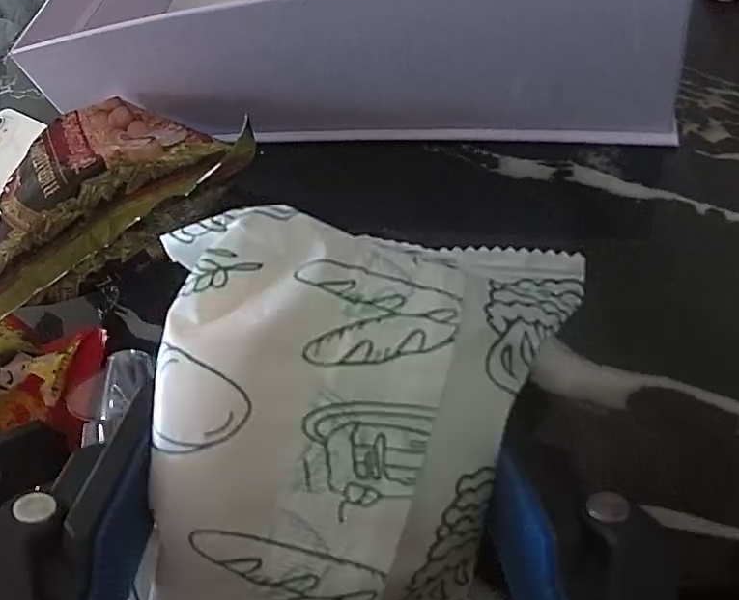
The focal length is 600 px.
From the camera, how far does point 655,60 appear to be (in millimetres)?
129

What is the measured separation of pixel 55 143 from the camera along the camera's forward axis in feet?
0.538

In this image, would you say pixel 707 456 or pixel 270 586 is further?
pixel 707 456

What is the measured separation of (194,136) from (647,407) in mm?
146

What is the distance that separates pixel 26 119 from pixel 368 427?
0.244m

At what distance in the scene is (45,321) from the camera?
0.549 feet

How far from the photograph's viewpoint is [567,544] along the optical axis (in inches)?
3.02

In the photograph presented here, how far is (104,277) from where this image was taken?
0.560 feet

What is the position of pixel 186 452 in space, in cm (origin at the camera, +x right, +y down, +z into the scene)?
(-2.9, 2.5, 9.0)

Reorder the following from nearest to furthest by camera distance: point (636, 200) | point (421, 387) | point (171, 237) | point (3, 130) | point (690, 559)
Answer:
point (690, 559) < point (421, 387) < point (171, 237) < point (636, 200) < point (3, 130)

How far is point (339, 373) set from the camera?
95mm

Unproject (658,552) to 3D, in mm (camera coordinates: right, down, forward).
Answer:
(41, 36, 71)

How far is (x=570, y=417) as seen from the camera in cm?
13.4

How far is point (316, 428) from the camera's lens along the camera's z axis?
0.300 feet

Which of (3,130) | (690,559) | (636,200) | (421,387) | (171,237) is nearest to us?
(690,559)

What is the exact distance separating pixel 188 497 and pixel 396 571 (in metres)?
0.035

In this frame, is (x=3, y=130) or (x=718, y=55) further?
(x=3, y=130)

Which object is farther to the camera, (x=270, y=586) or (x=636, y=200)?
(x=636, y=200)

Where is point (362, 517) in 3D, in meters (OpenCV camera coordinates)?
(-0.001, 0.034, 0.089)

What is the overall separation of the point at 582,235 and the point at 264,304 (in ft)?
0.303

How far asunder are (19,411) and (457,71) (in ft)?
0.520

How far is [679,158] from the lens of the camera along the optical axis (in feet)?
0.501

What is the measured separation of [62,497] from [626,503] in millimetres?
86
